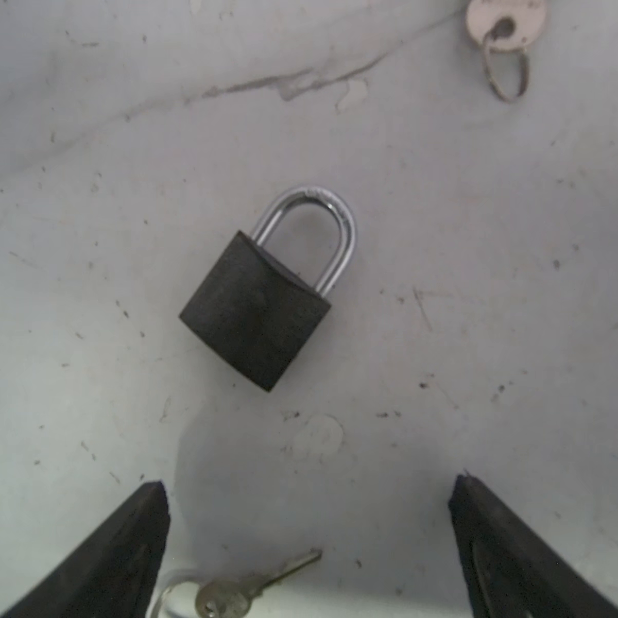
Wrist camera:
1. Which is nearer to bumping into the top border of the picture: the padlock or the small silver key at column 225, row 597?
the padlock
2. Reading the scene right to left like a line of text, which comes first, the small silver key at column 225, row 597 or the steel shackle?
the steel shackle
3. Taking image rows numbered from the bottom, is the row of the padlock minus the row of the steel shackle negative or positive?
negative
4. If x increases rightward in the image, is the image x of the small silver key at column 225, row 597 minus the image x of the steel shackle negative or positive?
negative
